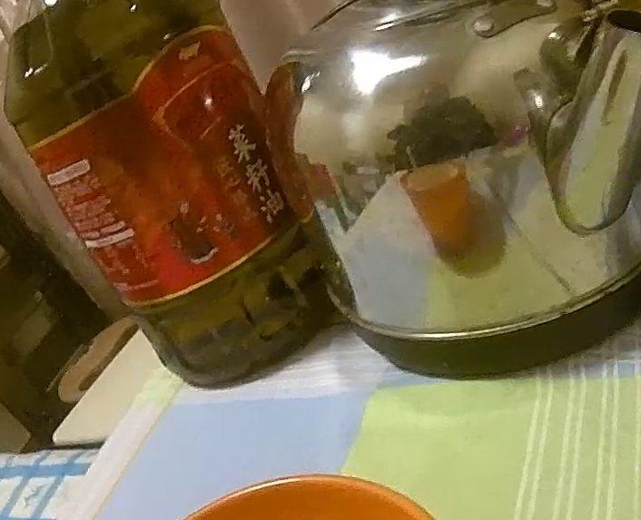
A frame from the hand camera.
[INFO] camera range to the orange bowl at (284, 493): 245 millimeters
